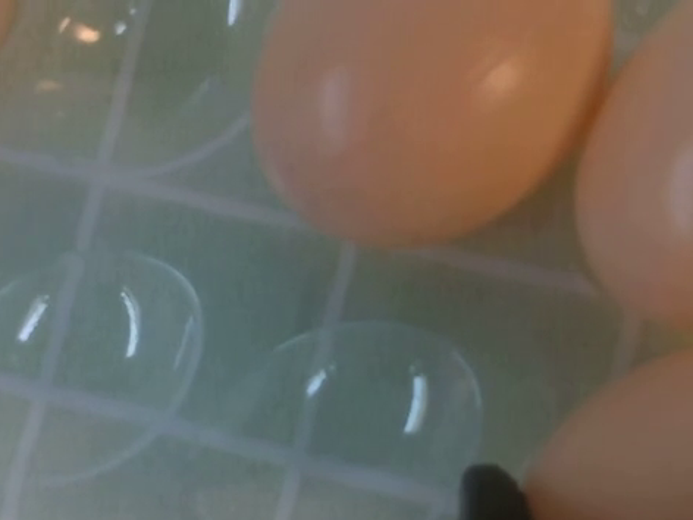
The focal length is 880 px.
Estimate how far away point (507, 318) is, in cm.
14.5
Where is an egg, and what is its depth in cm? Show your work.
Location: (407, 118)
Endpoints: (254, 123), (583, 123)
Apparent size = 583 - 254 = 329 px
True size ~ 4.6 cm
Distance = focal length * true size / apparent size = 880 * 4.6 / 329 = 12.3 cm
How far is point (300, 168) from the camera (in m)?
0.124
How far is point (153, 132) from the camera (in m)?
0.160
